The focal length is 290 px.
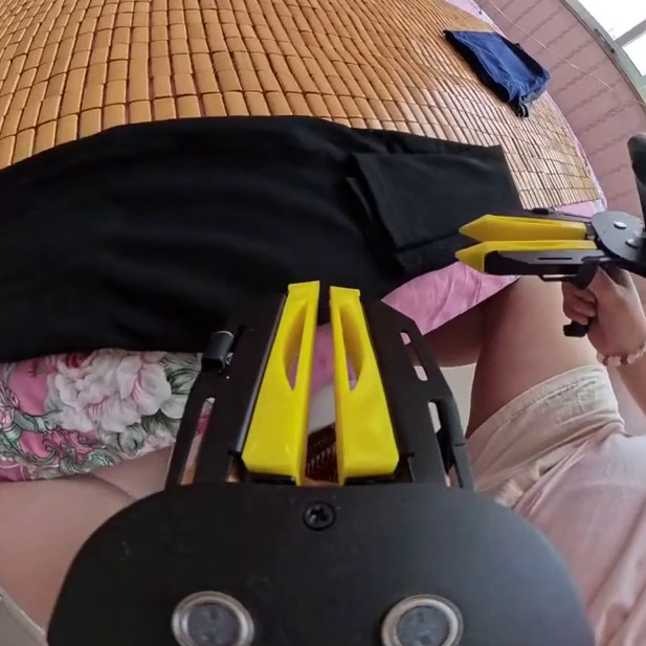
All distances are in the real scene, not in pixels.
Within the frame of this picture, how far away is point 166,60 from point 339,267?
0.329m

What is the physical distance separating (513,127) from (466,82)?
0.158 m

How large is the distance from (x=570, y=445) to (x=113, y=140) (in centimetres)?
55.0

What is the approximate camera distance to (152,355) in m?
0.217

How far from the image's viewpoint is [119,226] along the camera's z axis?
19.7 centimetres

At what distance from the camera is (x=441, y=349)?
0.615 meters

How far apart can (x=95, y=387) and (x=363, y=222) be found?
0.957ft

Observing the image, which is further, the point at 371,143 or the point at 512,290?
the point at 512,290

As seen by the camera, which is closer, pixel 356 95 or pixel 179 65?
pixel 179 65

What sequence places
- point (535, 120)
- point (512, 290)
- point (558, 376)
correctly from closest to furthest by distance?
point (558, 376)
point (512, 290)
point (535, 120)

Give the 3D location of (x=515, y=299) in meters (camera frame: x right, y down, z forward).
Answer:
(0.332, -0.031, 0.444)

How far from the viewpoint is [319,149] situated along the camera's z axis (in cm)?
28.1

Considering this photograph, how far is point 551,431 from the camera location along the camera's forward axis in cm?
26.5

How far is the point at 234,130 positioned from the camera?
0.245 m

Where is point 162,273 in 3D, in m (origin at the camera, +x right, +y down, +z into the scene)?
(-0.127, -0.036, 0.211)

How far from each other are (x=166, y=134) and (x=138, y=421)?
257 mm

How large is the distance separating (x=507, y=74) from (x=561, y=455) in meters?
0.852

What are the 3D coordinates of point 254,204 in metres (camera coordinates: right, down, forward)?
(-0.062, -0.105, 0.246)

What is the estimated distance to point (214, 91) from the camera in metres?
0.247

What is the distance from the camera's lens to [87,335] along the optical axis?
185mm

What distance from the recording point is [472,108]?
0.442 meters

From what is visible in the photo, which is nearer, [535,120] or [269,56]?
[269,56]

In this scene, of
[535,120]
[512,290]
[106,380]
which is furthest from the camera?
[535,120]
